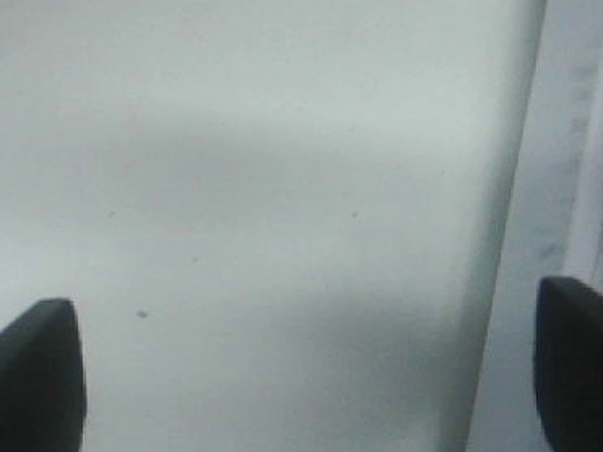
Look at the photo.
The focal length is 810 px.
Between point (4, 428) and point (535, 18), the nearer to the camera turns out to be point (4, 428).
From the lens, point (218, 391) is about 9.0 inches away.
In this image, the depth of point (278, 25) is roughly 8.1 inches.
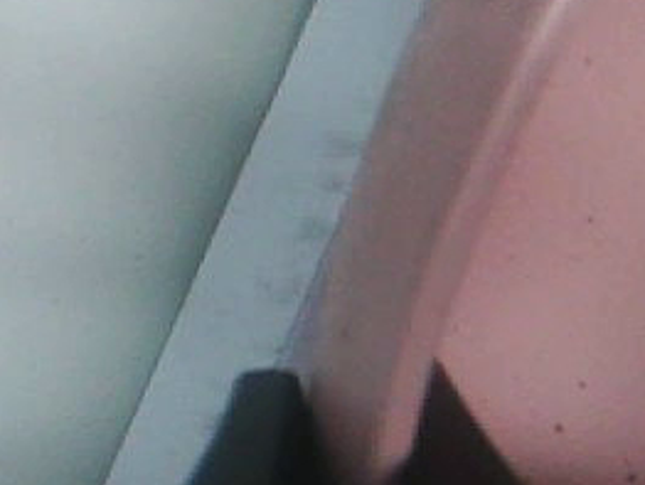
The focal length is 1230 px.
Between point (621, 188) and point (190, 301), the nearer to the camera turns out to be point (621, 188).
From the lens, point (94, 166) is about 7.8 inches away.
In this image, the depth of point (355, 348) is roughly 4.0 inches.
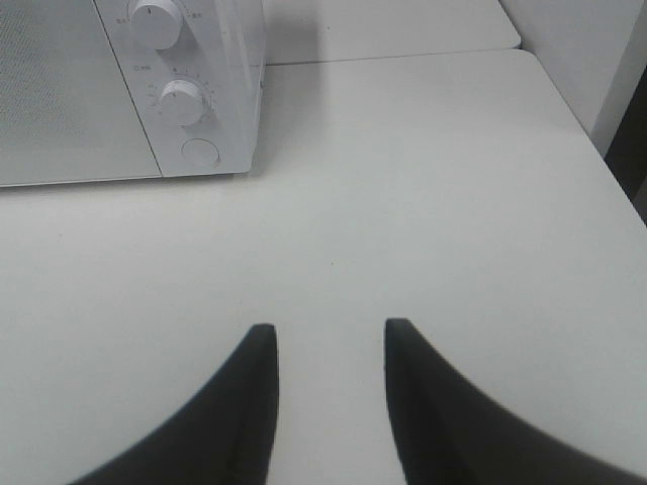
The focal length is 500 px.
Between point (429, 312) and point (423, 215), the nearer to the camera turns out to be point (429, 312).
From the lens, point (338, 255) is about 17.9 inches away.
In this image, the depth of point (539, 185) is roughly 19.8 inches.
